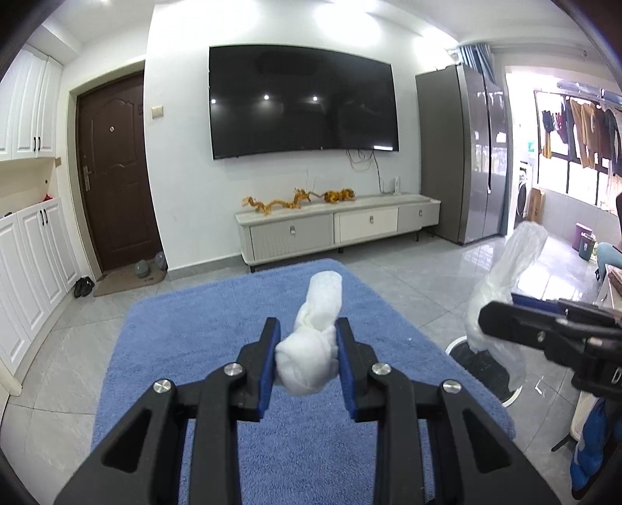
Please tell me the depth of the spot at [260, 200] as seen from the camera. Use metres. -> about 1.70 m
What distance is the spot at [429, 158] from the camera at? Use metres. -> about 2.02 m
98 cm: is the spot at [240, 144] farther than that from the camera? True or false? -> true
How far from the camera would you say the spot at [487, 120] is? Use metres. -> about 1.51 m
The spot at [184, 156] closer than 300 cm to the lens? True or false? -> true
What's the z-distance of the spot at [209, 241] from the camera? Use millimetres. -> about 1670 mm
